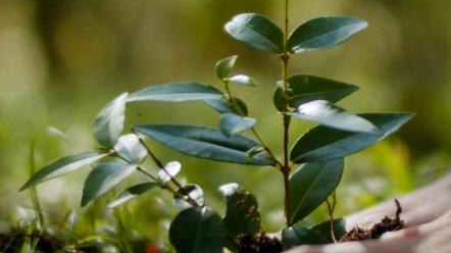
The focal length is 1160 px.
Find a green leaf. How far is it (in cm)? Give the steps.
Location: (204, 143)
Opposite edges: (136, 128), (269, 159)
Apparent size = √((269 - 136)² + (159 - 128)²) = 137 px
Actual size ≈ 4.2 cm
Distance = focal length · actual size / apparent size = 1160 · 4.2 / 137 = 35.6 cm
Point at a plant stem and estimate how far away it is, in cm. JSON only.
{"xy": [285, 80], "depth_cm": 35.4}
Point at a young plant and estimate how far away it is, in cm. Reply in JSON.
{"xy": [237, 120], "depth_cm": 33.1}
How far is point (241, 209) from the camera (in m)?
0.36
